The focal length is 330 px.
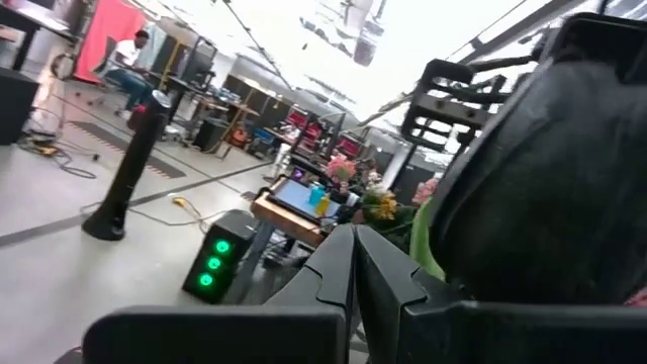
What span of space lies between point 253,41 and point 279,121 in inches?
53.03

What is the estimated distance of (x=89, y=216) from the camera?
2234mm

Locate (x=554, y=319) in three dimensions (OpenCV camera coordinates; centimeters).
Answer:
(2.5, 1.5, 3.5)

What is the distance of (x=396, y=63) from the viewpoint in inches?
188.36

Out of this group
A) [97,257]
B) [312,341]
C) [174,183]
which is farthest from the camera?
[174,183]

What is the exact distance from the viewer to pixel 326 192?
1850 millimetres

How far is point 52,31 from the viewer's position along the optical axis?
3031 millimetres

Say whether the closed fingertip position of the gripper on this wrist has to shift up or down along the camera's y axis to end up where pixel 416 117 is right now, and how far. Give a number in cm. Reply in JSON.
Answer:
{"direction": "up", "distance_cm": 6.3}

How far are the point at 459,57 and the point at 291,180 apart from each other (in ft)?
5.62

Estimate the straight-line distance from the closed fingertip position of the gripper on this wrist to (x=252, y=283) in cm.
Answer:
209.8

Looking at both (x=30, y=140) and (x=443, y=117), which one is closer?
(x=443, y=117)

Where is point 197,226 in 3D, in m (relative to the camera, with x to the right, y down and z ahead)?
(-1.122, 0.371, 2.864)

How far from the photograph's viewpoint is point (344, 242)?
0.293 feet

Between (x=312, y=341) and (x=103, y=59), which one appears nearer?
(x=312, y=341)

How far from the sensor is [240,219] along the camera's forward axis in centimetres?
214.5

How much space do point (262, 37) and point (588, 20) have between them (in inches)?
224.68

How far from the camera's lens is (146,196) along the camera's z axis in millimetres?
2926

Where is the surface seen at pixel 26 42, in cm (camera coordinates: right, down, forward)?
(-257.0, -121.9, 279.0)

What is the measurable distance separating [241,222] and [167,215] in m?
1.08

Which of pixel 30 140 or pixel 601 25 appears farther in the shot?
pixel 30 140

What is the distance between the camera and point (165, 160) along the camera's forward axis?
408.8cm

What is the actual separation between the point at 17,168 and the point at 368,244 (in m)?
3.20

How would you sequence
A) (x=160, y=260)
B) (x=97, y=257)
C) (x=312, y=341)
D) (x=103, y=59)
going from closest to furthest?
(x=312, y=341), (x=97, y=257), (x=160, y=260), (x=103, y=59)

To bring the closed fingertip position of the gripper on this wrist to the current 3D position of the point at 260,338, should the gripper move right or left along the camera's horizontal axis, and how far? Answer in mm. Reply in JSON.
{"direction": "left", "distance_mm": 17}

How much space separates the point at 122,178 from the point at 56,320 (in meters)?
0.92

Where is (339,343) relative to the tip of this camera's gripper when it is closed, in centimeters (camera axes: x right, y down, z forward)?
(-0.9, -0.2, -7.4)

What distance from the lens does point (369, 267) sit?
8.1 cm
